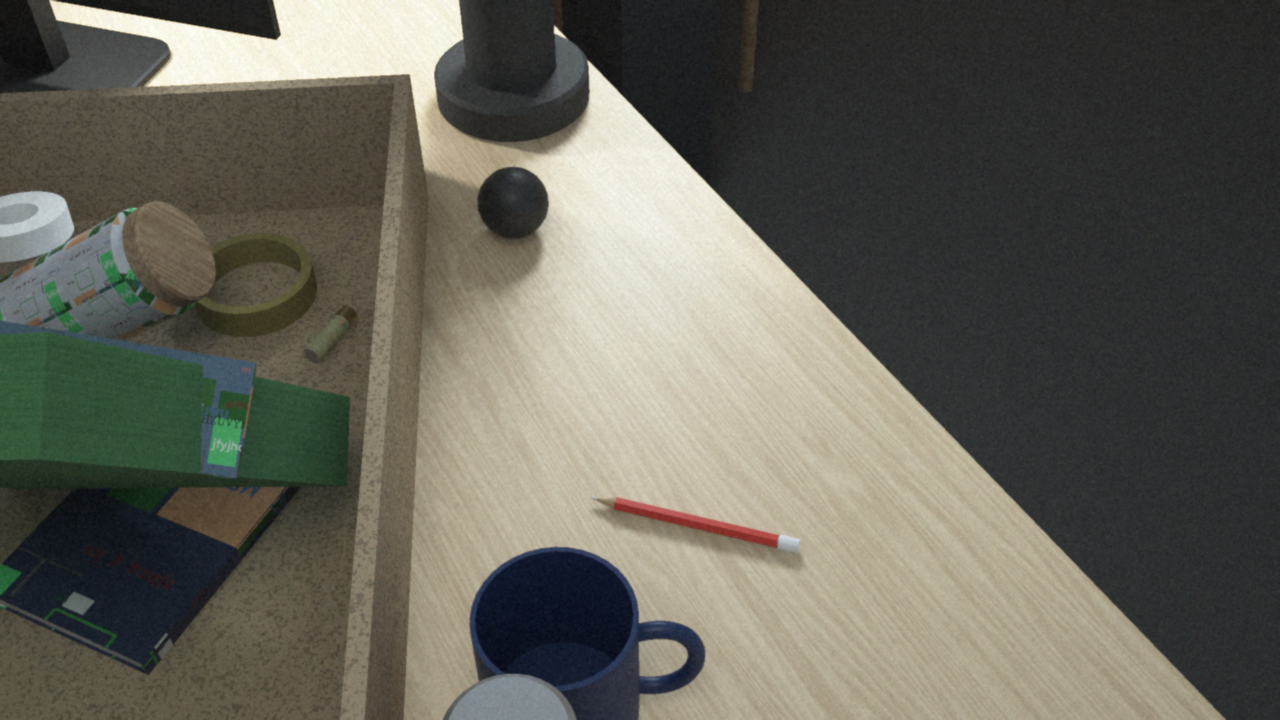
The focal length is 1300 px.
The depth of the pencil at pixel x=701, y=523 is 836 millimetres.
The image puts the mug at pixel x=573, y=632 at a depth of 771 millimetres.
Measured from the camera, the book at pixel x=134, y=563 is 806 millimetres away.
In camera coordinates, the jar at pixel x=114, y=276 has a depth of 844 millimetres.
